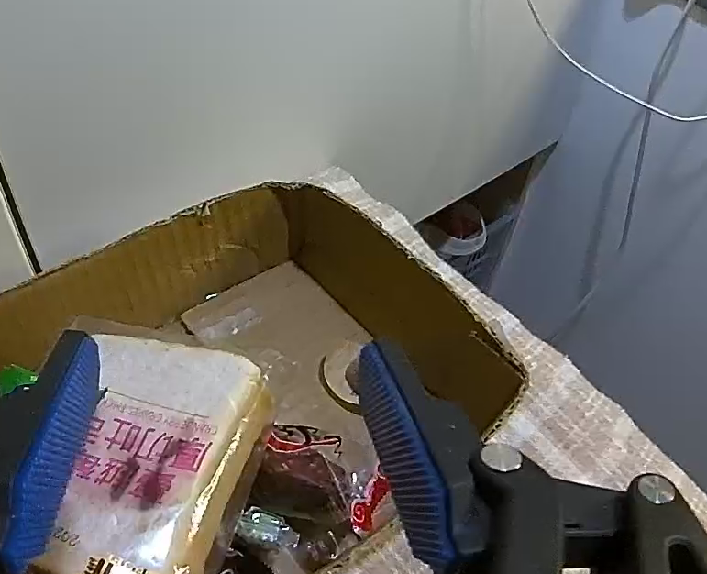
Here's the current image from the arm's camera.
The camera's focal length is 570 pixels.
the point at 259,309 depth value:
0.305 m
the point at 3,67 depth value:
0.209 m
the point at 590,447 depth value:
0.275 m
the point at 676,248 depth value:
0.627 m
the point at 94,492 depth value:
0.162 m
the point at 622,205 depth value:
0.669 m
